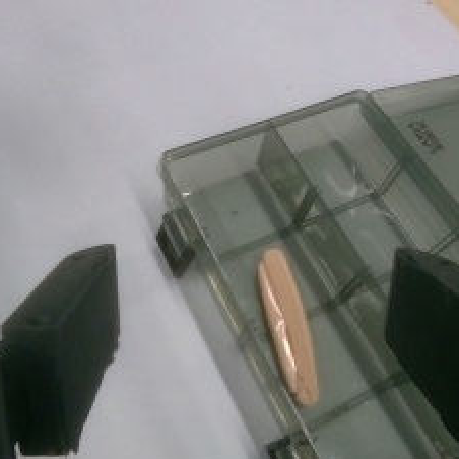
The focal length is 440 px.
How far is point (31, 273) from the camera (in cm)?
23.3
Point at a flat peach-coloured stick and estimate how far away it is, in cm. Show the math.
Position in the image: (289, 328)
Opposite edges: (267, 249), (310, 404)
Apparent span = √((310 - 267)² + (404 - 249)²) = 161 px
Physical span ≈ 8.0 cm
Distance from the camera = focal length × physical span / apparent span = 440 × 8.0 / 161 = 21.9 cm
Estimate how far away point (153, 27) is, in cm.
32.5
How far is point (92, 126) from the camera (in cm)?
27.9
